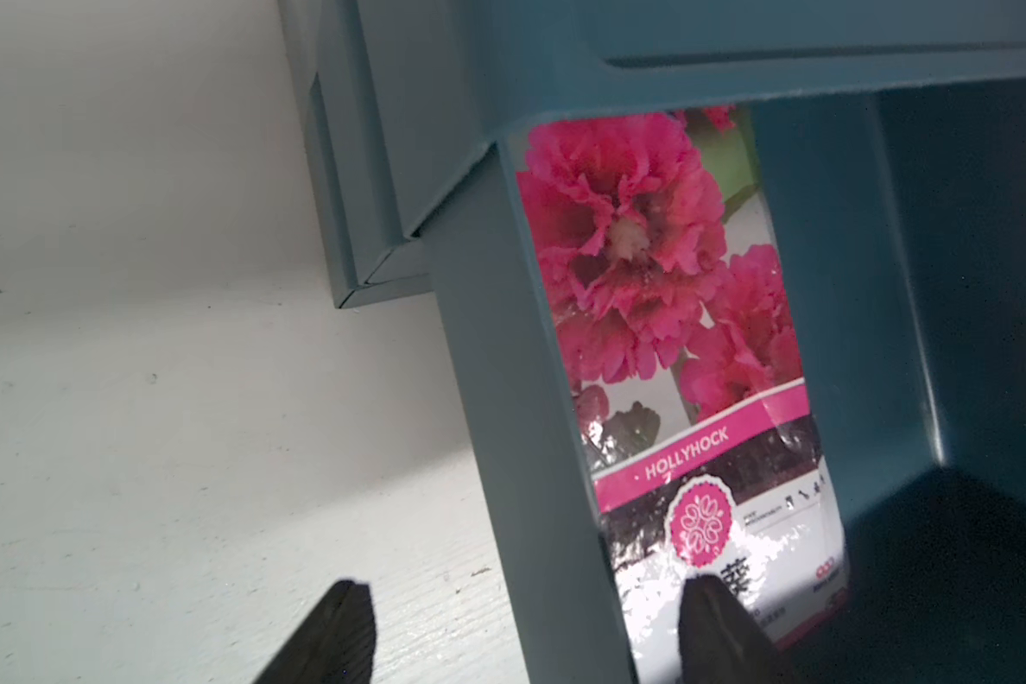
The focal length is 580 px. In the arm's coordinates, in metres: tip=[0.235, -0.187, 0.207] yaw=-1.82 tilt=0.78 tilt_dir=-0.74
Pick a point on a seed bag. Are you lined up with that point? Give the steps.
Seed bag: pixel (693, 339)
Spot straight below the gripper: (354, 472)
Gap right in the picture ≈ 0.070 m
Gap up in the picture ≈ 0.047 m
Picture right, in the arm's axes = (cos(yaw), sin(yaw)) = (cos(-1.82), sin(-1.82)) = (-0.247, -0.969)
Picture up, in the arm's axes = (-sin(yaw), cos(yaw)) = (0.969, -0.247)
Move = gap right · picture right + gap up · picture up = 0.070 · (-0.247, -0.969) + 0.047 · (0.969, -0.247) = (0.028, -0.079) m
Goal = tip + move = (0.235, -0.187) + (0.028, -0.079) = (0.263, -0.266) m
Length of the move = √(0.028² + (-0.079)²) = 0.084 m
Lined up (within 0.02 m)? 0.084 ≥ 0.02, so no
